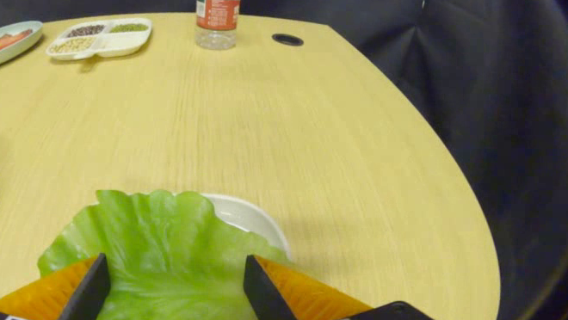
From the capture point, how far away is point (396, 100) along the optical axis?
377 millimetres

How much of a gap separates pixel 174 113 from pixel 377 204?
21.6 centimetres

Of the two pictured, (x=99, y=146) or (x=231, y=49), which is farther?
(x=231, y=49)

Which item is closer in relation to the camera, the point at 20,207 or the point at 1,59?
the point at 20,207

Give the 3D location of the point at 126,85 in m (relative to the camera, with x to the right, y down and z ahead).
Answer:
(-0.177, -0.101, 0.273)

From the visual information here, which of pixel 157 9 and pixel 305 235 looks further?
pixel 157 9

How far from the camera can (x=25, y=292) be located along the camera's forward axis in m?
0.062

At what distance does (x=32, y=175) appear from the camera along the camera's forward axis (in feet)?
0.521

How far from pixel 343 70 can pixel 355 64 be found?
0.161ft

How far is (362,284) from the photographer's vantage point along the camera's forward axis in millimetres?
177

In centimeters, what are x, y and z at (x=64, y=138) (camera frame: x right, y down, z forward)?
(-19.8, -2.1, 19.6)

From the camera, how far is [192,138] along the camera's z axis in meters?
0.237

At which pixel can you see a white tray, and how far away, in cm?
(254, 219), 16.7 cm

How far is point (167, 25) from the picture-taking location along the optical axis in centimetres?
42.8

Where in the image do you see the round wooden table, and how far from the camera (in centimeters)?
[232,116], 27.0 centimeters

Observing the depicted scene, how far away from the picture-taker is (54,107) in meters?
0.222

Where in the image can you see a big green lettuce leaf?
(168, 262)

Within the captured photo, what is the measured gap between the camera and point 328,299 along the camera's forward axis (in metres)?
0.104

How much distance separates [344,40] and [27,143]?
22.81 inches

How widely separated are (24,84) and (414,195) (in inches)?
19.52
